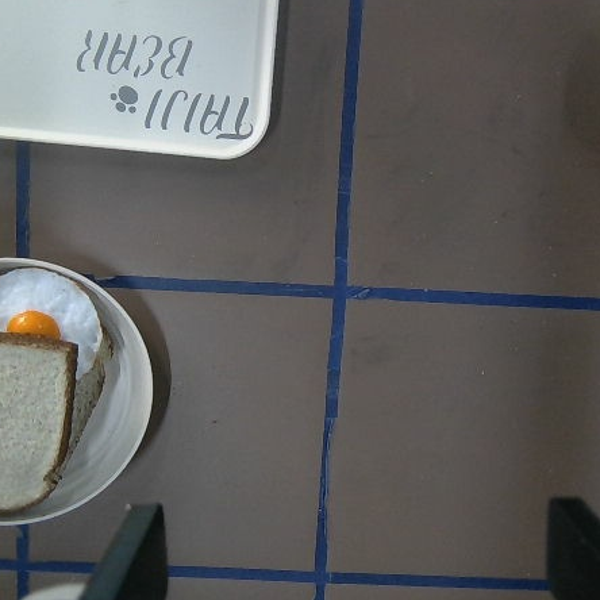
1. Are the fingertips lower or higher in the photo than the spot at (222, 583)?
higher
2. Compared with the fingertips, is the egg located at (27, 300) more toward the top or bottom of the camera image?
top
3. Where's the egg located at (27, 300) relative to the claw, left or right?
left
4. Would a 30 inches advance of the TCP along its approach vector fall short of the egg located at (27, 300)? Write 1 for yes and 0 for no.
0
